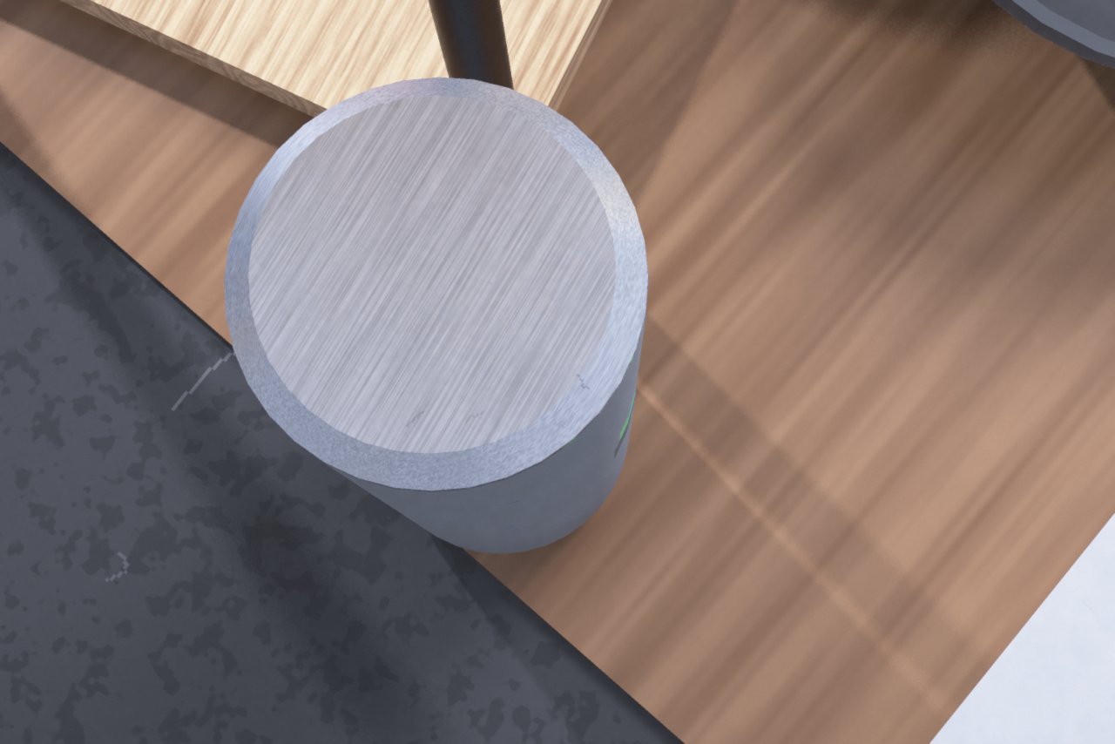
Q: Distance of the can at pixel (447, 307) from the lens? (Unit: centimetres)
A: Depth: 17.9 centimetres.
Q: Relative to the camera, is the point at (411, 513) farther off than the point at (175, 10)?
A: No.
Q: Please report the distance between the lens and the point at (516, 31). (Unit: centimetres)
A: I'd estimate 31.5 centimetres.
Q: What distance is the point at (1098, 18) from the camera at? (Unit: centimetres)
A: I'd estimate 31.5 centimetres.
Q: What is the true 3D distance from the point at (411, 513) to the point at (320, 319)? (Unit: centimetres)
A: I get 5.4 centimetres.
Q: Report the depth value at the point at (470, 23). (Unit: centimetres)
A: 21.4 centimetres, roughly.
Q: Can you tell me whether the point at (320, 319) or the point at (214, 253) is closer to the camera?
A: The point at (320, 319) is closest.
Q: Any idea how far the point at (470, 23) is from the can at pixel (447, 307)? (Unit: centimetres)
A: Around 5.5 centimetres.
